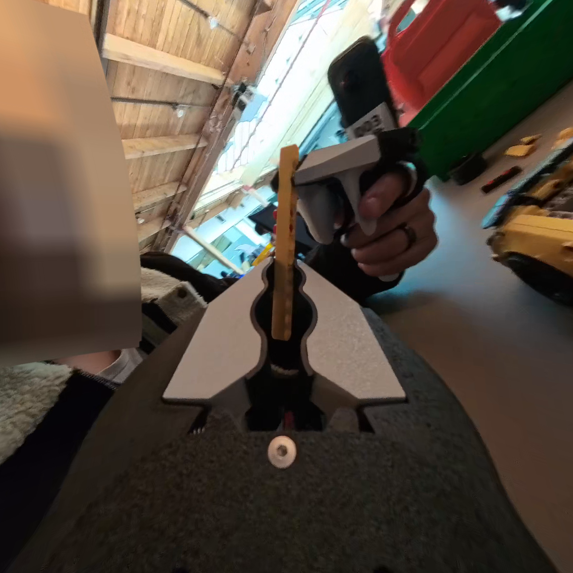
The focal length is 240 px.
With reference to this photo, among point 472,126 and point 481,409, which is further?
point 472,126

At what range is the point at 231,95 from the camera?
4.309 m

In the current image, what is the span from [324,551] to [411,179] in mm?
192

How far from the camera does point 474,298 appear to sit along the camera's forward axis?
21.9 centimetres

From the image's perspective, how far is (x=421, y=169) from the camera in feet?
0.575

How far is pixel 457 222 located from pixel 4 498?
1.715 feet

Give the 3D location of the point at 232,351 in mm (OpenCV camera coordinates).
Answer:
(-17, 21, 77)

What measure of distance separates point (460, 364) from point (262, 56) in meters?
5.576

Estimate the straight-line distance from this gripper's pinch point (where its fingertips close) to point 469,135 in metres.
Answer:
0.436

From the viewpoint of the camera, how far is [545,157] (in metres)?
0.270

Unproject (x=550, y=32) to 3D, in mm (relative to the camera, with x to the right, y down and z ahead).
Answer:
(338, -325, 308)

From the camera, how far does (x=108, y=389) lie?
0.264 meters

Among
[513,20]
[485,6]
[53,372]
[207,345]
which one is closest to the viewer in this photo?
[207,345]

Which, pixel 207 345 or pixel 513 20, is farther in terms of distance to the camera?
pixel 513 20

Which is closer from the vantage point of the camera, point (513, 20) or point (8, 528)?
point (8, 528)

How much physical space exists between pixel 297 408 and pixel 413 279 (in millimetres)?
219

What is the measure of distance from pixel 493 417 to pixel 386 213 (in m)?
0.153

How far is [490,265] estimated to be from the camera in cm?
23.0

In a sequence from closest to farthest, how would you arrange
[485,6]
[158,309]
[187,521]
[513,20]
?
[187,521] < [158,309] < [513,20] < [485,6]

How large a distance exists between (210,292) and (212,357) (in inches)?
14.28

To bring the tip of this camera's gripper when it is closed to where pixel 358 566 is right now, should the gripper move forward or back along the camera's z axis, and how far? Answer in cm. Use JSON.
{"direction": "back", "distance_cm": 11.6}

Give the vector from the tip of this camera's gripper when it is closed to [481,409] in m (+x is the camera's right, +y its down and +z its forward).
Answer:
(0.128, 0.095, 0.005)

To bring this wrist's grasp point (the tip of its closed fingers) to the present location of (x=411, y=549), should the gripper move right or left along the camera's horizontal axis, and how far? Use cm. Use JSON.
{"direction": "right", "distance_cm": 2.1}

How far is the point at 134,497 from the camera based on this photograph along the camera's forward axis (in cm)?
4.3

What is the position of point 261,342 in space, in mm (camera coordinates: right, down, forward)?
(-8, 19, 80)

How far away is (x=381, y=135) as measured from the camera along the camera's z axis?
0.147m

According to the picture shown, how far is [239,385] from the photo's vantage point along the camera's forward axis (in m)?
0.067
